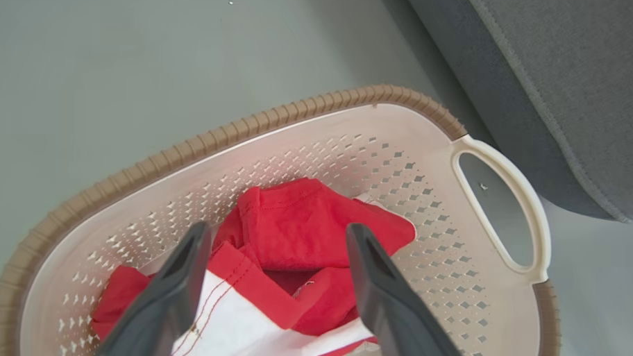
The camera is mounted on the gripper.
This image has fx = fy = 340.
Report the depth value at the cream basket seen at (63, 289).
13.9 centimeters
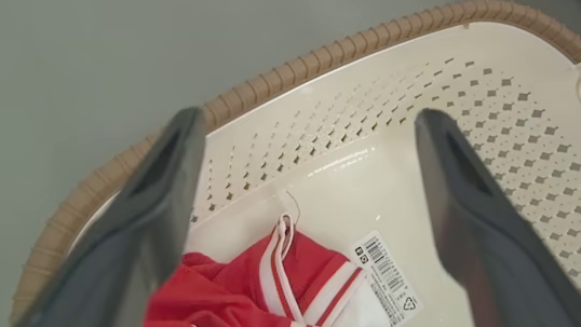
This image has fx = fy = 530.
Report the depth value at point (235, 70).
38.4 centimeters
